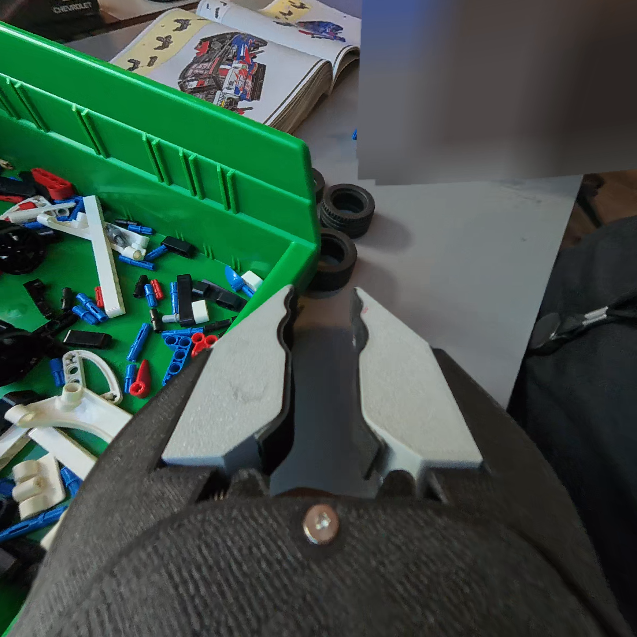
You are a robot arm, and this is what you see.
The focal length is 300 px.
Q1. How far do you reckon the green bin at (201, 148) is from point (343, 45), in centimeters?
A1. 32.3 cm or so.

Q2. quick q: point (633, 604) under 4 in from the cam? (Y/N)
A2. N

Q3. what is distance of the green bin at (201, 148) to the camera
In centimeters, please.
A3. 15.3 cm from the camera.

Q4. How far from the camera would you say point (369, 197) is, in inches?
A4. The depth is 9.4 in.

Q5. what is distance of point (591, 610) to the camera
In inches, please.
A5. That's 1.7 in.

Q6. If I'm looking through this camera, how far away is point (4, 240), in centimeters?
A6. 17.8 cm from the camera.

